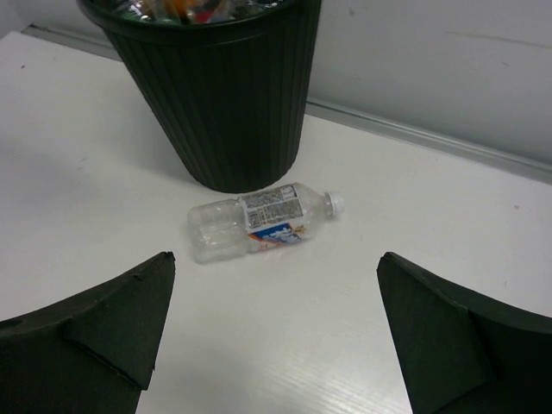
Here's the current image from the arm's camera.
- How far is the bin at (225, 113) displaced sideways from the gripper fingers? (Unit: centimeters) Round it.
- 5cm left.
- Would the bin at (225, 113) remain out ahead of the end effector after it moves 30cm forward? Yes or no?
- No.
